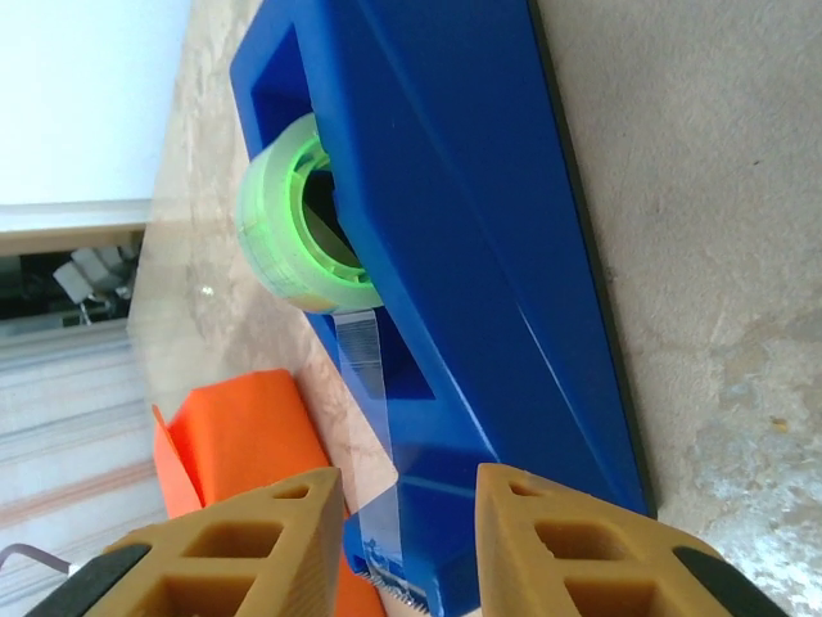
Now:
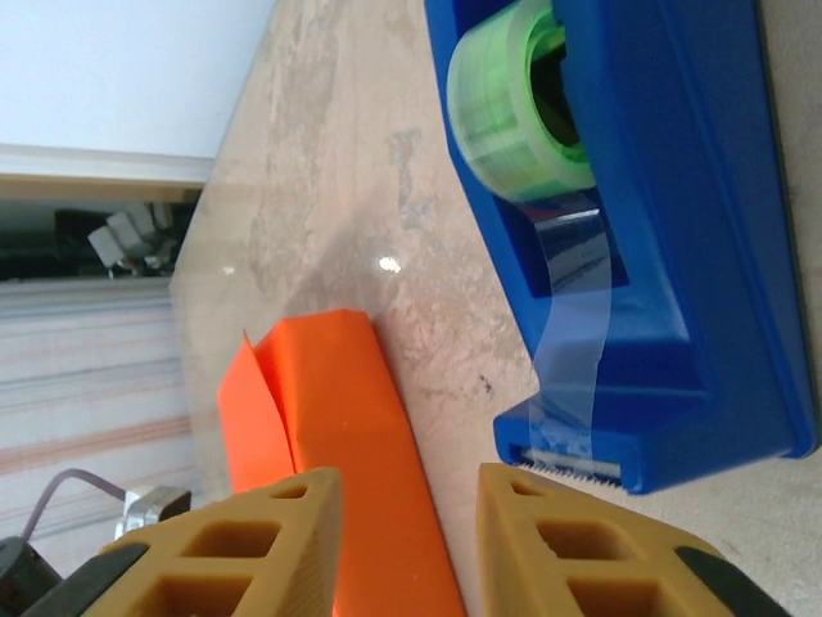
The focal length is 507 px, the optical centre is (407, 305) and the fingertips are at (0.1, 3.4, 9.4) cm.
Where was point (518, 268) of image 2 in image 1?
[351, 368]
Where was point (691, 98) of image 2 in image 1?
[473, 210]
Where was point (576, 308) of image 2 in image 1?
[405, 413]
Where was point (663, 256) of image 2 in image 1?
[454, 376]
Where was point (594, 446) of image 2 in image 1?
[406, 570]
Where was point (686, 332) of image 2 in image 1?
[491, 447]
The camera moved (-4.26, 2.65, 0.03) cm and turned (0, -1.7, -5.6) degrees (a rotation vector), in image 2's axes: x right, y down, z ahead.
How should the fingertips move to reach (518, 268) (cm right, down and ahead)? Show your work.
In image 1: (351, 368)
Lens distortion: small
With the camera's turn undone = (351, 368) rotated by (0, 1.7, 5.6) degrees = (360, 363)
Parallax in x = 360 − 518 = -158 px
Pixels from centre = 360 − 407 = -47 px
Depth = (focal length × move right − pixels from centre × move ahead) / parallax = (507 × (-4.26) − (-47) × 0.03) / (-158) = (-2159.82 − (-1.41)) / (-158) = -2158.41 / (-158) = 13.7 cm
Right of the camera = (x − centre x) × depth / focal length = (518 − 407) × 13.7 / 507 = 3.0 cm
Down from the camera = (y − centre y) × depth / focal length = (268 − 305) × 13.7 / 507 = -1.0 cm
Offset = (right, down, depth) − fingertips = (3.0, -1.0, 13.7) − (0.1, 3.4, 9.4) = (2.9, -4.4, 4.3) cm
Between the fingers? no
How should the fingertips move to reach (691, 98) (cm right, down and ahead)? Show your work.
In image 1: (473, 210)
Lens distortion: small
With the camera's turn undone = (473, 210) rotated by (0, 1.7, 5.6) degrees = (497, 217)
Parallax in x = 497 − 691 = -194 px
Pixels from centre = 497 − 407 = 90 px
Depth = (focal length × move right − pixels from centre × move ahead) / parallax = (507 × (-4.26) − 90 × 0.03) / (-194) = (-2159.82 − 2.7) / (-194) = -2162.52 / (-194) = 11.1 cm
Right of the camera = (x − centre x) × depth / focal length = (691 − 407) × 11.1 / 507 = 6.2 cm
Down from the camera = (y − centre y) × depth / focal length = (98 − 305) × 11.1 / 507 = -4.5 cm
Offset = (right, down, depth) − fingertips = (6.2, -4.5, 11.1) − (0.1, 3.4, 9.4) = (6.1, -7.9, 1.7) cm
Between the fingers? no
